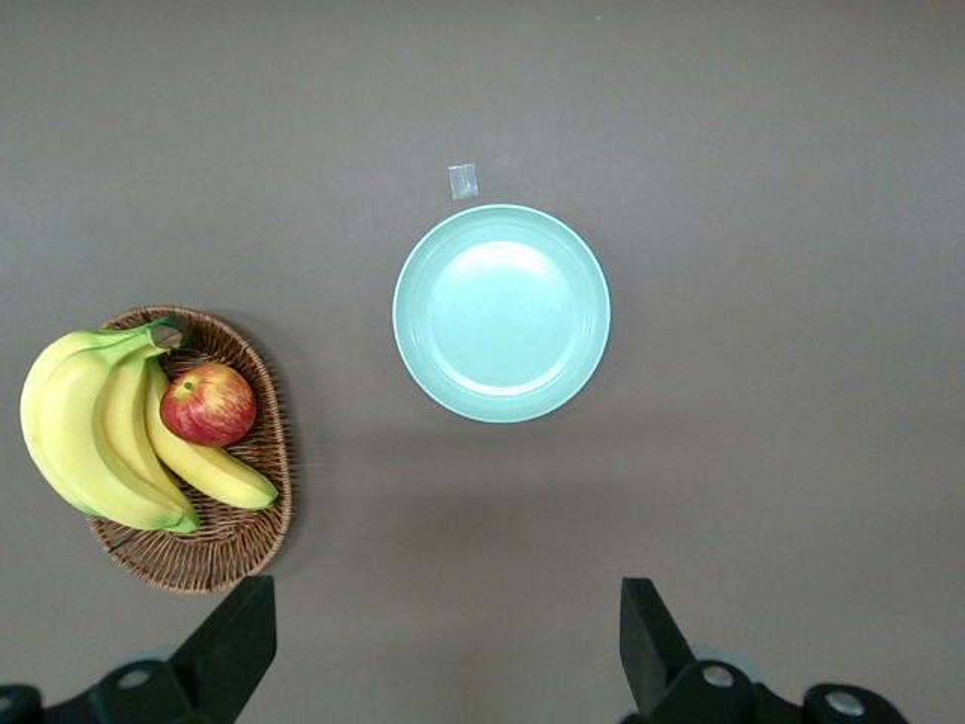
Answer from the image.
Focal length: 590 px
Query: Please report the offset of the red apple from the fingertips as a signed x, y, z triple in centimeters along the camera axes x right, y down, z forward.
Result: -23.4, -3.2, 34.7
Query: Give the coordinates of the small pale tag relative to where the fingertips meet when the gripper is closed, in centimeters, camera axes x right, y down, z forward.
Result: -1.3, -23.5, 37.6
